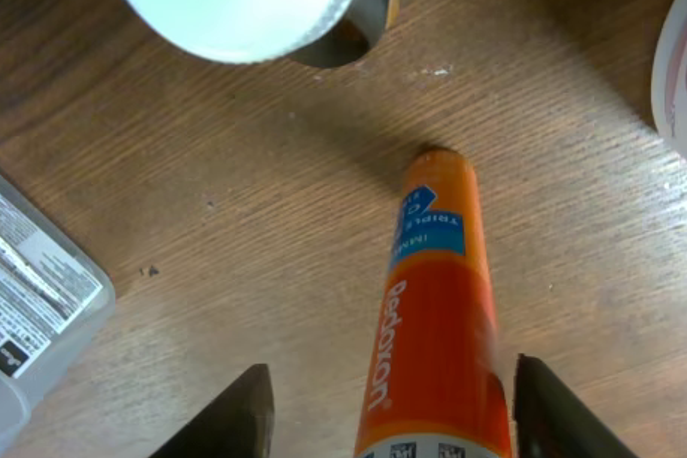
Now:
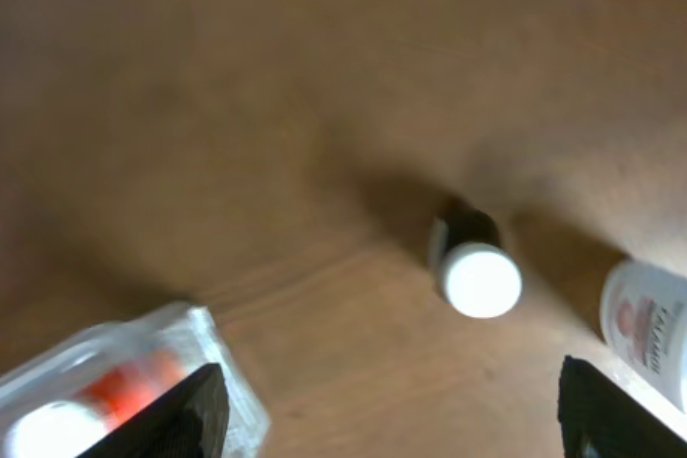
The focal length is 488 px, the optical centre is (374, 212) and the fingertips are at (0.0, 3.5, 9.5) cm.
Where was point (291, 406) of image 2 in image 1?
[143, 258]
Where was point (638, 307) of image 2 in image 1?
out of view
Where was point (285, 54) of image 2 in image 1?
out of view
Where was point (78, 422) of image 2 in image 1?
out of view
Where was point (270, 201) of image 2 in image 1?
out of view
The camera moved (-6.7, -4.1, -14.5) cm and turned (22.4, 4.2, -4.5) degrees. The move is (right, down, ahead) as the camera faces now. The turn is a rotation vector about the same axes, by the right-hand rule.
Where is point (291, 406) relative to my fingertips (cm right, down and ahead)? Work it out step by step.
Match in image 1: (143, 258)
Lens distortion: small
Without the rotation = (143, 258) rotated by (-22.4, -4.2, 4.5) degrees = (54, 451)
Disparity in x = 54 - 291 = -237 px
Pixels from centre = 54 - 374 = -320 px
Depth = (focal length * move right - pixels from centre * move ahead) / disparity = (488 * (-6.7) - (-320) * (-14.5)) / (-237) = (-3269.6 - 4640) / (-237) = -7909.6 / (-237) = 33.4 cm
Right of the camera = (x - centre x) * depth / focal length = (291 - 374) * 33.4 / 488 = -5.7 cm
Down from the camera = (y - centre y) * depth / focal length = (406 - 212) * 33.4 / 488 = 13.3 cm
Offset = (right, down, depth) - fingertips = (-5.7, 13.3, 33.4) - (0.0, 3.5, 9.5) = (-5.7, 9.8, 23.9) cm
Between the fingers? no
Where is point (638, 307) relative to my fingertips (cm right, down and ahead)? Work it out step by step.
Match in image 1: out of view, so can't triangulate
Estimated depth ≈ 26.3 cm
Right of the camera ≈ 14.4 cm
Down from the camera ≈ 5.2 cm
Offset = (right, down, depth) - fingertips = (14.4, 5.2, 26.3) - (0.0, 3.5, 9.5) = (14.4, 1.7, 16.8) cm
Between the fingers? no
